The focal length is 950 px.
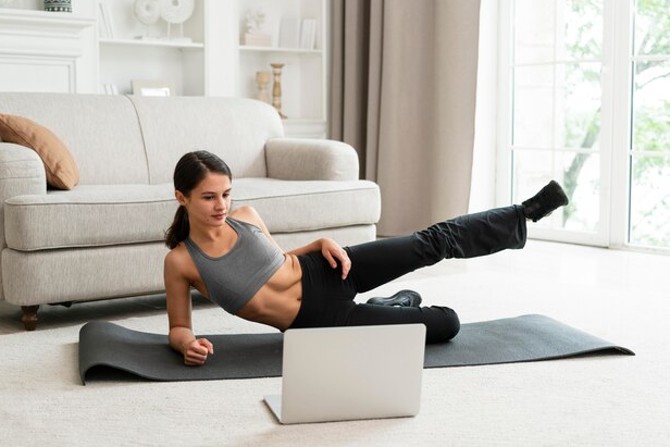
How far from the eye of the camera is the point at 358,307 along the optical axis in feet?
8.63

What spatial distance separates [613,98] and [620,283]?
1279mm

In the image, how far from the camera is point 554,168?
5.12 meters

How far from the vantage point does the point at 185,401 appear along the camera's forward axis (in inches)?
88.8

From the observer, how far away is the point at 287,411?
2.07 meters

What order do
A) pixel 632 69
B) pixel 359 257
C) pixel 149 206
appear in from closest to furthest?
pixel 359 257, pixel 149 206, pixel 632 69

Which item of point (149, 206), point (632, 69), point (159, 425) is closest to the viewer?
point (159, 425)

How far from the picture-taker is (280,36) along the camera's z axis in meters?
5.78

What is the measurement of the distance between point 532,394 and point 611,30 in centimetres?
294

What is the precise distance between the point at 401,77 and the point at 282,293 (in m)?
2.92

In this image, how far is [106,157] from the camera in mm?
3847

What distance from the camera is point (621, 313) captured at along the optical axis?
10.7 ft

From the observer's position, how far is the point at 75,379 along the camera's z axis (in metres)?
2.47

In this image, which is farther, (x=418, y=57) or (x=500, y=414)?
(x=418, y=57)

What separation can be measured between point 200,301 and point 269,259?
1065mm

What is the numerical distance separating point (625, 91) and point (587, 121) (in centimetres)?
28

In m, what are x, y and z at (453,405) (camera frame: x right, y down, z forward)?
(0.28, 0.43, 2.23)

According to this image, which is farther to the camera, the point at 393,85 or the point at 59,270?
the point at 393,85

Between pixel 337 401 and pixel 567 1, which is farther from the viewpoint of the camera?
pixel 567 1

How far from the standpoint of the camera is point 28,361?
2660mm

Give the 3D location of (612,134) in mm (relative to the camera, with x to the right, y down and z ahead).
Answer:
(1406, -451, 4788)

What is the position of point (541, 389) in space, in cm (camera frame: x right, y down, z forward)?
(51, 41, 235)

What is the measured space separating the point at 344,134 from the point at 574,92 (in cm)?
136
